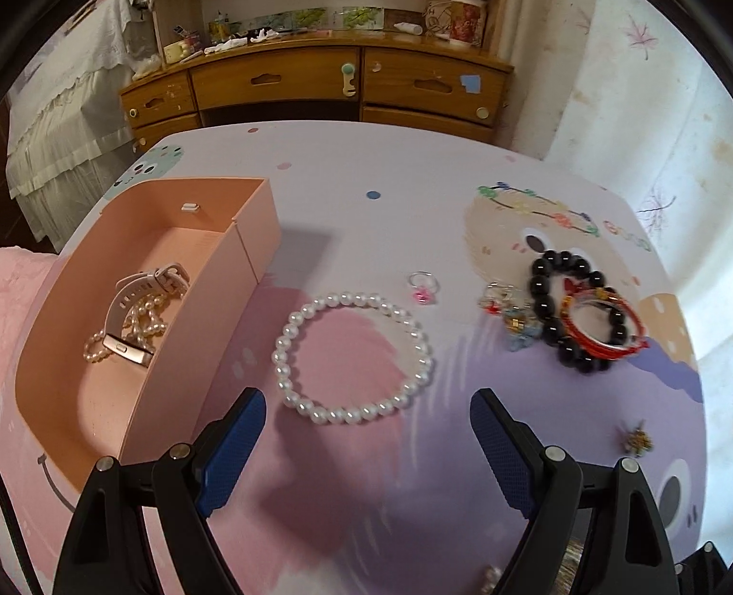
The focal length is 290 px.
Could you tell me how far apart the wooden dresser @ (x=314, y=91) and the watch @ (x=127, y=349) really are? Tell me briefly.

726mm or so.

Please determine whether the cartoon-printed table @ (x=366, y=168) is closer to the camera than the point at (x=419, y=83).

yes

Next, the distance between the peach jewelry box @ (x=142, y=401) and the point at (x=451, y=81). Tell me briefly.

Close to 745mm.

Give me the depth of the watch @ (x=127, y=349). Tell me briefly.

It's roughly 107mm from the lens.

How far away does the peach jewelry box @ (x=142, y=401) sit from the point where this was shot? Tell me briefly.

Somewhere near 79mm.

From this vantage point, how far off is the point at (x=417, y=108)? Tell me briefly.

Roughly 599mm from the viewpoint.

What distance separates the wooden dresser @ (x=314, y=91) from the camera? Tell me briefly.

The camera is 593mm from the wooden dresser @ (x=314, y=91).

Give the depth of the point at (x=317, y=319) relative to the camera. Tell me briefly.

Around 151mm.

